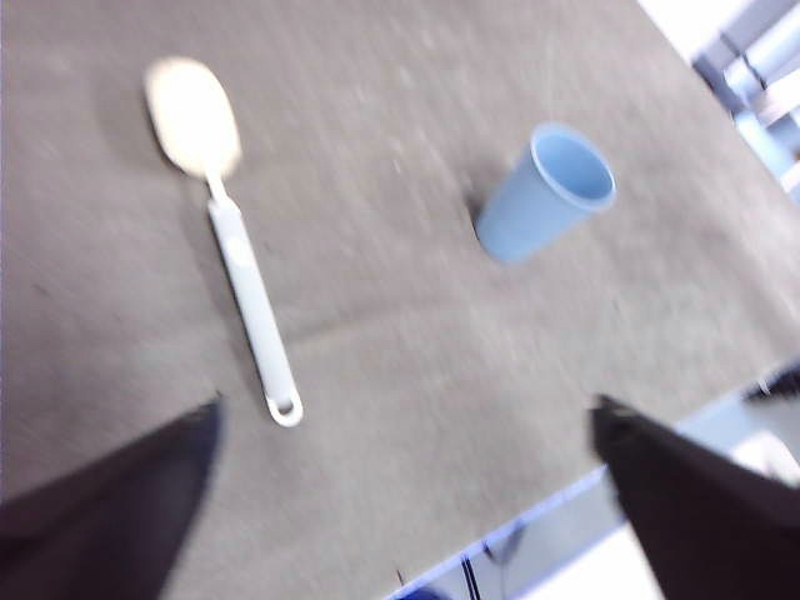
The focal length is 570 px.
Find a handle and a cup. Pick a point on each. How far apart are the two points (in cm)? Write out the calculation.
Handle: pixel (284, 405), depth ≈ 36.3 cm
Cup: pixel (538, 206), depth ≈ 45.1 cm
Difference in the image plane ≈ 23.1 cm
Depth difference = 45.1 - 36.3 = 8.8 cm
Distance = √(difference in the image plane² + depth difference²) = √(23.1² + 8.8²) = 24.7 cm
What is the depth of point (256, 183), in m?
0.442
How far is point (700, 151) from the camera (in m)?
0.801
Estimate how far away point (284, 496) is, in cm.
33.8
